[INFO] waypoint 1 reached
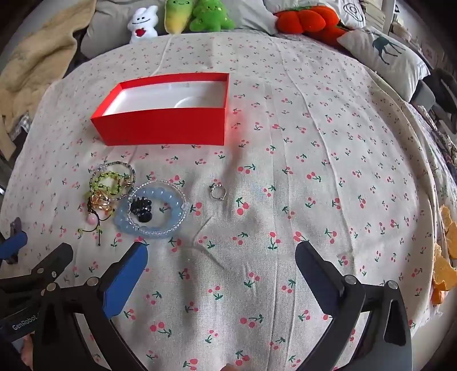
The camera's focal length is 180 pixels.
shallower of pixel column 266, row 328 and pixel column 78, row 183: Pixel column 266, row 328.
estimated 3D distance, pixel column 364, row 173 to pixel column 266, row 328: 0.227 m.
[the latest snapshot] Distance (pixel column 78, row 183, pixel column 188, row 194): 0.167 m.
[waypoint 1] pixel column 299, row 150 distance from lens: 0.201 m.
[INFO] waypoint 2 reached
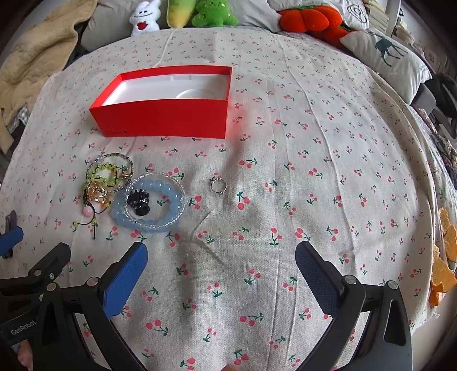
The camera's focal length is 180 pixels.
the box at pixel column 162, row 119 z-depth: 0.179 m.
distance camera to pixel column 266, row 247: 0.142 m.
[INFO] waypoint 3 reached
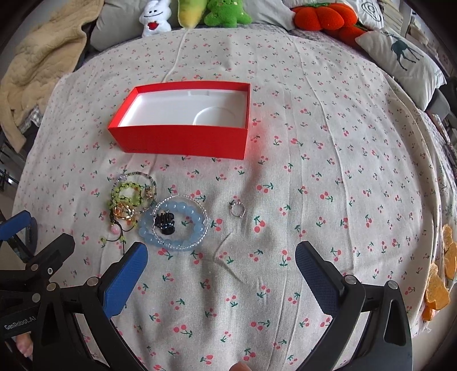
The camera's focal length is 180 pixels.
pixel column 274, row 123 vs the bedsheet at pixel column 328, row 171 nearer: The bedsheet at pixel column 328, row 171.
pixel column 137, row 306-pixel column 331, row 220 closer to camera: Pixel column 137, row 306.
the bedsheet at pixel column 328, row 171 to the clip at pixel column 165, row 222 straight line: 0.212 m.
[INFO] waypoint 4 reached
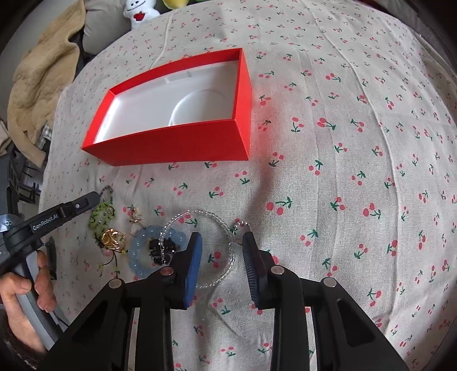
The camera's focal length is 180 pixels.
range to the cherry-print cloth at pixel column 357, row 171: 0.111 m.
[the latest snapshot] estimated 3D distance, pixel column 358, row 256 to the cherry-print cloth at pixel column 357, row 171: 0.068 m.
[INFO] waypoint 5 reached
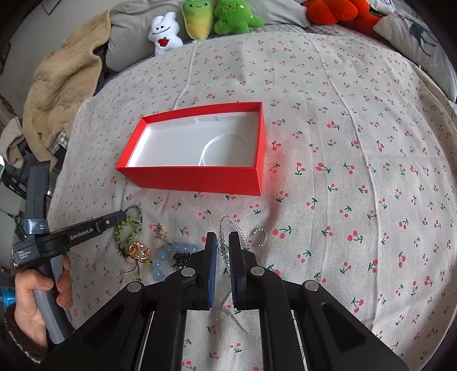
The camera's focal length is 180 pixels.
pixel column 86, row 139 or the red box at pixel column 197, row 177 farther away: Pixel column 86, row 139.
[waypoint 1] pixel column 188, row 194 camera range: 0.179 m.
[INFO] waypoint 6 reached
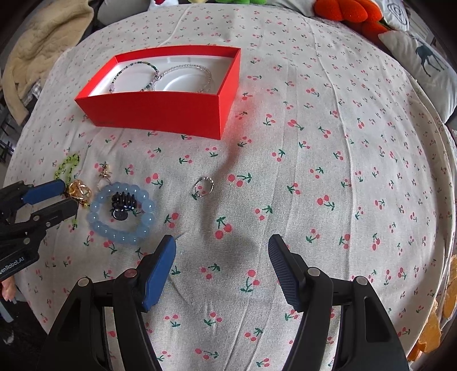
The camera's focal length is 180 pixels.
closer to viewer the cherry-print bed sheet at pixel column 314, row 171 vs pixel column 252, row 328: Pixel column 252, row 328.
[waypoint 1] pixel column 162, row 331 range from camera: 0.106 m.
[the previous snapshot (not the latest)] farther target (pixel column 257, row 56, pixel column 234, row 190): Pixel column 257, row 56.
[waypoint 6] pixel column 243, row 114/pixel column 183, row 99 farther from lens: Pixel column 243, row 114.
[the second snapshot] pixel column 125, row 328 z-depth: 0.106 m.
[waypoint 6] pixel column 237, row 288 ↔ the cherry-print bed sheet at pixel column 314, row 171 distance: 0.119 m.
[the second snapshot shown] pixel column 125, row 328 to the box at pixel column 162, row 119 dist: 0.222 m.
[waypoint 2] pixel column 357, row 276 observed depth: 0.125 m.
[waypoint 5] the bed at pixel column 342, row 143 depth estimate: 0.182 m.
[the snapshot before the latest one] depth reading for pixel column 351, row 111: 0.193 m.
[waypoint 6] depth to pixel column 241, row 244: 0.127 m.
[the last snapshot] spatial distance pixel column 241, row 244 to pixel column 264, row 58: 0.248 m.
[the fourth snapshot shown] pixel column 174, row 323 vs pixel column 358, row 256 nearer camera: Pixel column 358, row 256.
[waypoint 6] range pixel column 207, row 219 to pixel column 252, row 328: 0.093 m.
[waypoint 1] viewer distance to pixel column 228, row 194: 0.176 m.
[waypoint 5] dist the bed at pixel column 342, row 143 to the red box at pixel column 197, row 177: 0.187 m.
